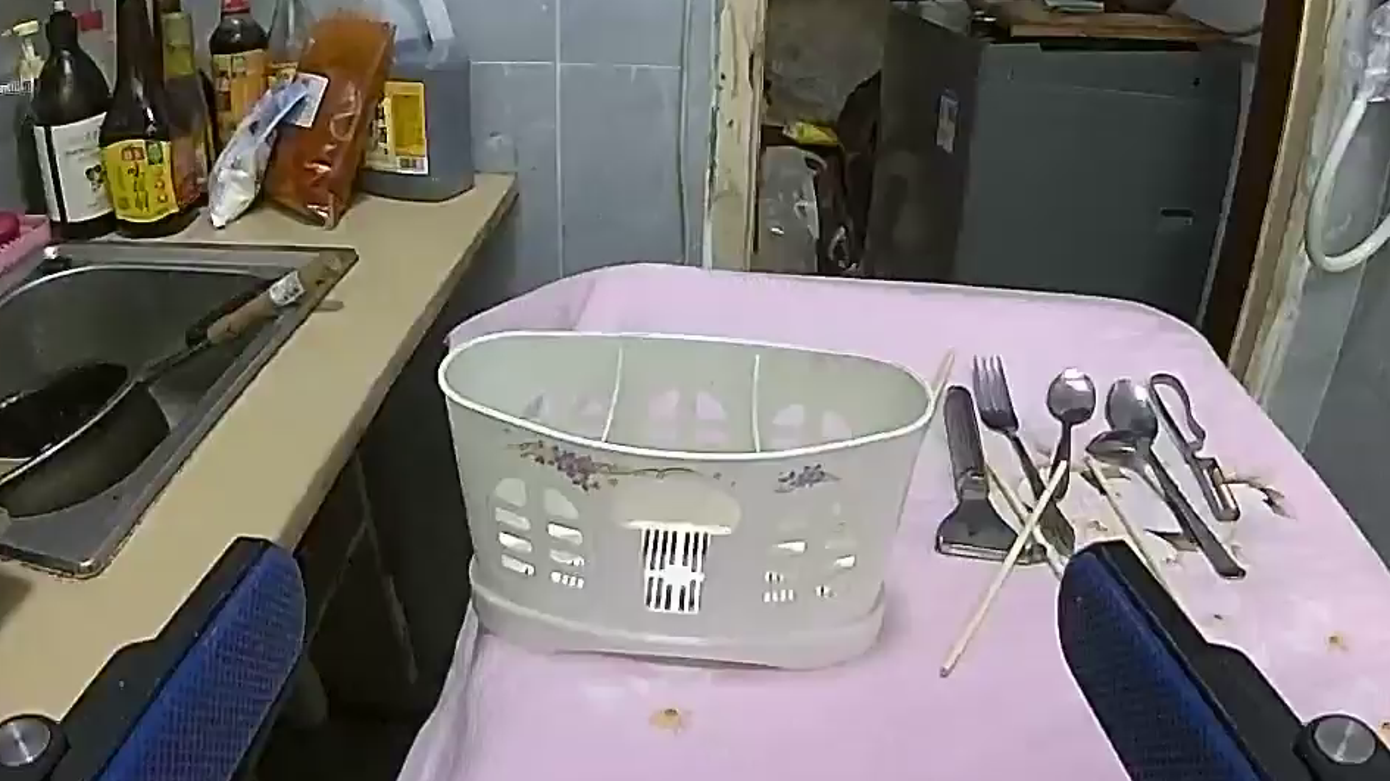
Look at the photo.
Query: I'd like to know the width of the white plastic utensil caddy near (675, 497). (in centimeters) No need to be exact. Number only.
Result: 17
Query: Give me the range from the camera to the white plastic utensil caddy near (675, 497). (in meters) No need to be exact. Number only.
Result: 0.33
